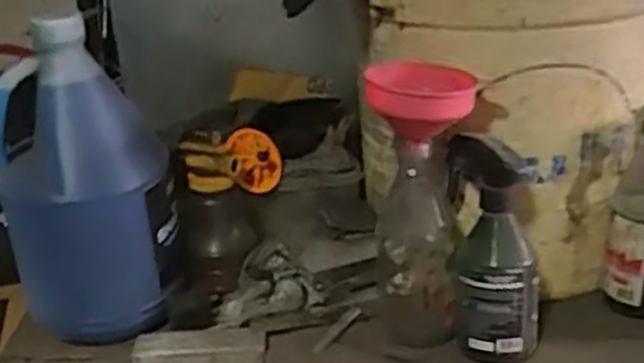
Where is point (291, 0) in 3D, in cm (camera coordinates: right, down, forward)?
(-2.5, -14.9, 68.5)

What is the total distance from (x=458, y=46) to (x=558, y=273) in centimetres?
22.5

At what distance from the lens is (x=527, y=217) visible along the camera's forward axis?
70.0cm

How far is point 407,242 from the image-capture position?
64.9cm

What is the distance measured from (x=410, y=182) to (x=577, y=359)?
190 mm

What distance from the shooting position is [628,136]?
675 mm

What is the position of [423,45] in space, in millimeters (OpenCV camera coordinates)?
(82, -109, 672)

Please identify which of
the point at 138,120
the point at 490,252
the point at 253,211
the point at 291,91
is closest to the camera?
the point at 490,252

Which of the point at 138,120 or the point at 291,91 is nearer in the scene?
the point at 138,120

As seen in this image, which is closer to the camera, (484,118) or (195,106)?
(484,118)

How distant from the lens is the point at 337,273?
75.2cm

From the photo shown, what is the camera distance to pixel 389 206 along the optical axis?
65.5 centimetres

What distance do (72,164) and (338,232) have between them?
249 mm

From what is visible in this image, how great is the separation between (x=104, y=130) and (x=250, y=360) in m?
0.225

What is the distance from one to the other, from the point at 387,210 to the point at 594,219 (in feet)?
0.634

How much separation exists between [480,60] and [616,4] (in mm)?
107

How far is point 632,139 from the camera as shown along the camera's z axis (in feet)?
2.216

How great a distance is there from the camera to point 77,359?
0.706m

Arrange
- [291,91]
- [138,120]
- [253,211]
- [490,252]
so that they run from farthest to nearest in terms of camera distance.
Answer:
[291,91] → [253,211] → [138,120] → [490,252]

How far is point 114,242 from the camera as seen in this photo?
0.667 m

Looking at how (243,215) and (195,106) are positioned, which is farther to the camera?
(195,106)

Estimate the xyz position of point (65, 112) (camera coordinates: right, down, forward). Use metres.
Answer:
(-0.206, -0.056, 0.656)

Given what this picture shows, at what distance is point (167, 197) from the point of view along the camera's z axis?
2.342 feet
